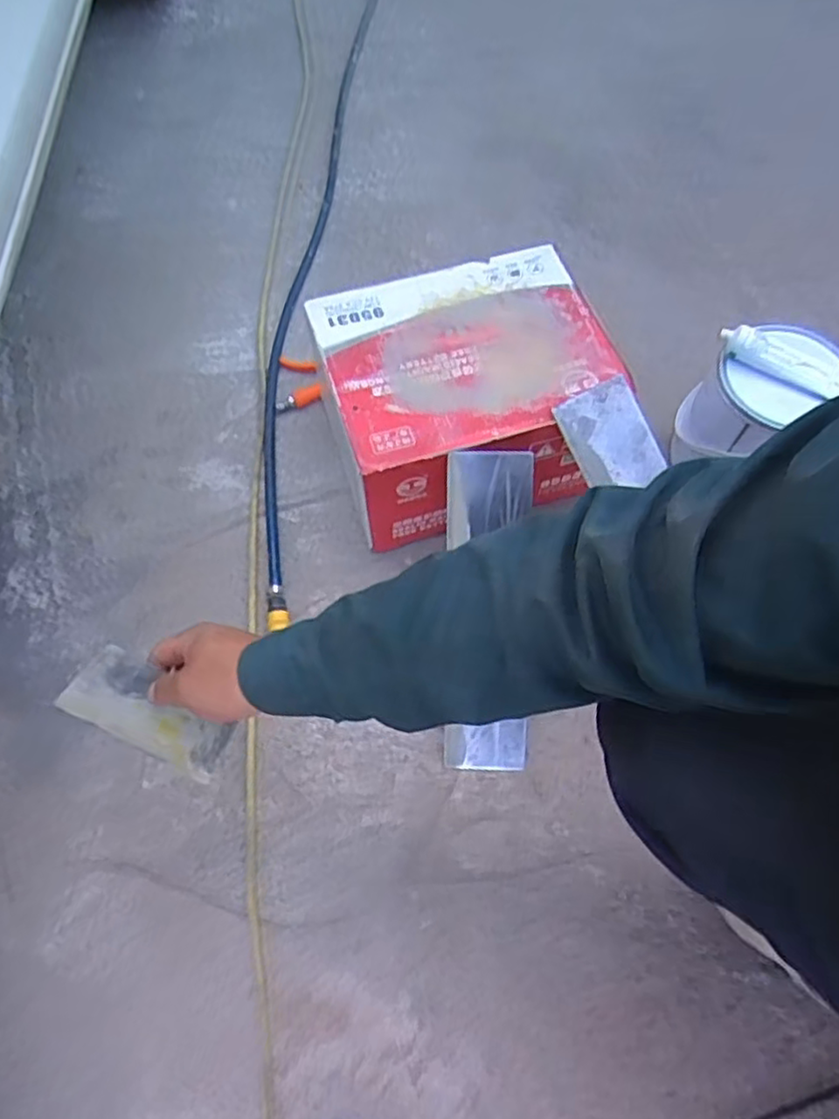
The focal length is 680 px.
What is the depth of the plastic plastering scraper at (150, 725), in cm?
56.1
